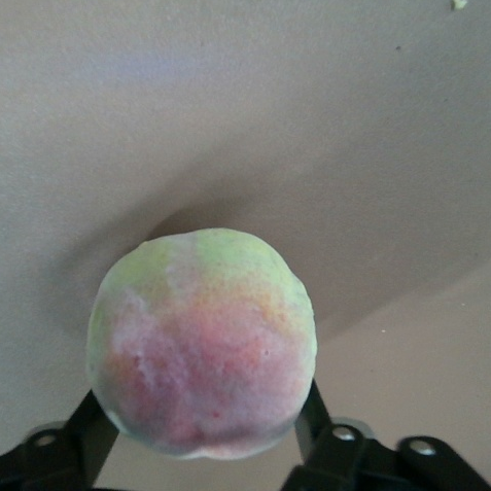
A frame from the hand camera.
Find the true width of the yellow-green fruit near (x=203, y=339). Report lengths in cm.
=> 6.8 centimeters
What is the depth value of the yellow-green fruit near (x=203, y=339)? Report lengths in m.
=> 0.107 meters
